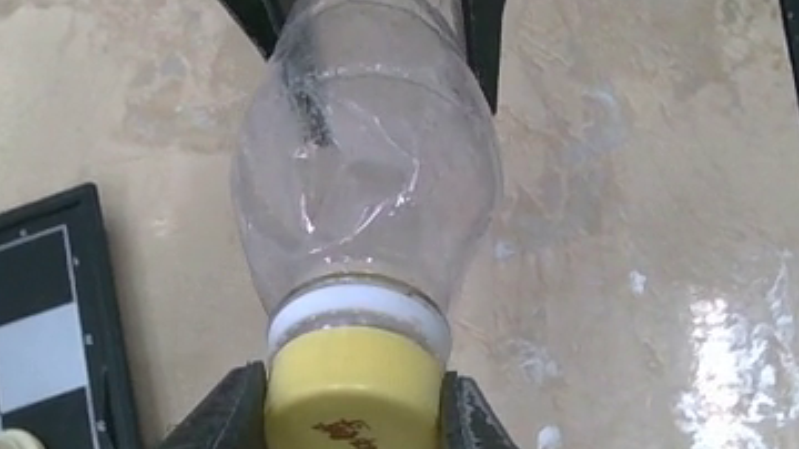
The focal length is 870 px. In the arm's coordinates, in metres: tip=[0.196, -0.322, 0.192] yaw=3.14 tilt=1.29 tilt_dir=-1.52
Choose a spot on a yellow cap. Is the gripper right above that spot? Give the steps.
Yellow cap: at (354, 390)
Where the gripper would land: (352, 394)
Gap right in the image: about 0.004 m
Gap up in the image: about -0.005 m
Image right, in the arm's axes = (cos(yaw), sin(yaw)) = (cos(3.14), sin(3.14)) = (-1.000, 0.002)
Image up, in the arm's axes = (-sin(yaw), cos(yaw)) = (-0.002, -1.000)
Move = gap right * image right + gap up * image up = 0.004 * (-1.000, 0.002) + (-0.005) * (-0.002, -1.000) = (-0.004, 0.005) m
Goal = tip + move = (0.196, -0.322) + (-0.004, 0.005) = (0.192, -0.317) m
Distance to move = sqrt((-0.004)^2 + 0.005^2) = 0.006 m
Lined up (within 0.02 m)? 0.006 < 0.02, so yes
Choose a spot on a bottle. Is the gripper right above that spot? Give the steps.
Bottle: at (369, 156)
Where the gripper would land: (352, 394)
Gap right in the image: about 0.005 m
Gap up in the image: about 0.040 m
Image right, in the arm's axes = (cos(yaw), sin(yaw)) = (cos(3.14), sin(3.14)) = (-1.000, 0.002)
Image up, in the arm's axes = (-sin(yaw), cos(yaw)) = (-0.002, -1.000)
Move = gap right * image right + gap up * image up = 0.005 * (-1.000, 0.002) + 0.040 * (-0.002, -1.000) = (-0.005, -0.040) m
Goal = tip + move = (0.196, -0.322) + (-0.005, -0.040) = (0.191, -0.362) m
Distance to move = sqrt((-0.005)^2 + (-0.040)^2) = 0.040 m
Lined up (within 0.02 m)? 0.040 >= 0.02, so no
